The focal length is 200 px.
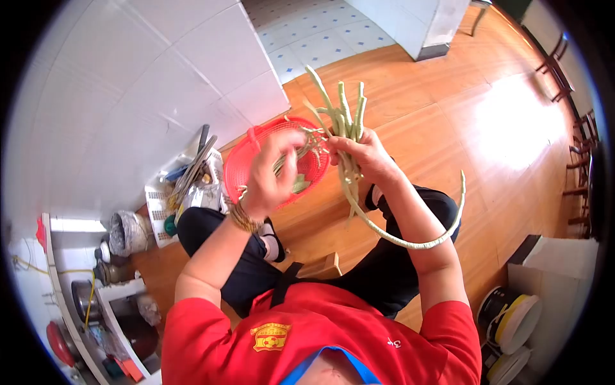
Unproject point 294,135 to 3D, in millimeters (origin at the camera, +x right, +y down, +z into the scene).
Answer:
(-14, -80, 272)

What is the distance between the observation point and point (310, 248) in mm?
795

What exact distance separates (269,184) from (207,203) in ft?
1.759

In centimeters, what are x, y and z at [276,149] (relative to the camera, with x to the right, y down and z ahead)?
(-3.6, -5.5, 25.1)

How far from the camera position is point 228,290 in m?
0.424

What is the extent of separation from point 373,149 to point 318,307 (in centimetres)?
26.6

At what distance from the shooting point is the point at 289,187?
0.283m

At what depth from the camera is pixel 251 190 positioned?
269 millimetres

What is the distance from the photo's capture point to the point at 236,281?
43.6 centimetres

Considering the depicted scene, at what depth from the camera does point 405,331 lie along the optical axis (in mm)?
196

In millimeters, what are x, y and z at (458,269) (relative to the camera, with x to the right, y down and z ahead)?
(259, 130, 235)

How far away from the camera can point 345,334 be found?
194 mm

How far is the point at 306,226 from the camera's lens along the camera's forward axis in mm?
799

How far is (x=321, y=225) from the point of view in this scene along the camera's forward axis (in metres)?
0.794
